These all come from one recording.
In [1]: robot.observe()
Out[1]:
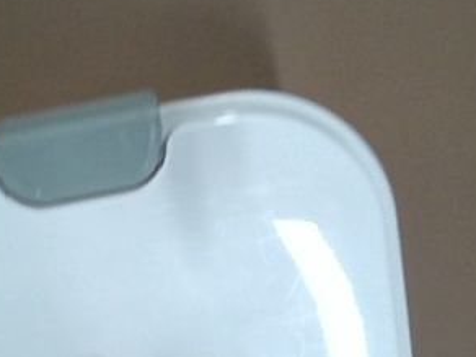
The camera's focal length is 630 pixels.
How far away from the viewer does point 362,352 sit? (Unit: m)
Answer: About 0.267m.
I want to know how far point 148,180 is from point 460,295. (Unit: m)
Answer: About 0.271m.
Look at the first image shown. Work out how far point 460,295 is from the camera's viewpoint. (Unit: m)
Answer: About 0.426m.
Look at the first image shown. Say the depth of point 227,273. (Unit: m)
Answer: About 0.255m.
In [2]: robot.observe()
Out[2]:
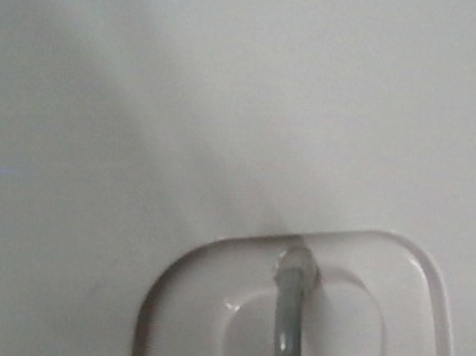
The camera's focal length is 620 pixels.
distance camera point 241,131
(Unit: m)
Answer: About 0.161m.
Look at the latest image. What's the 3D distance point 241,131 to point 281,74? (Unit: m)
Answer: About 0.018m.
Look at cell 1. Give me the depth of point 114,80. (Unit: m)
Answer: About 0.384m.
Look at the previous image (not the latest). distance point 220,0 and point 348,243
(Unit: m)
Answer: About 0.190m.
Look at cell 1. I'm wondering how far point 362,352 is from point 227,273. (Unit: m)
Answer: About 0.069m.
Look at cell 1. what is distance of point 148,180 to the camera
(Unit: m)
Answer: About 0.242m.
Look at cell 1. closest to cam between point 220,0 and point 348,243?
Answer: Point 348,243.
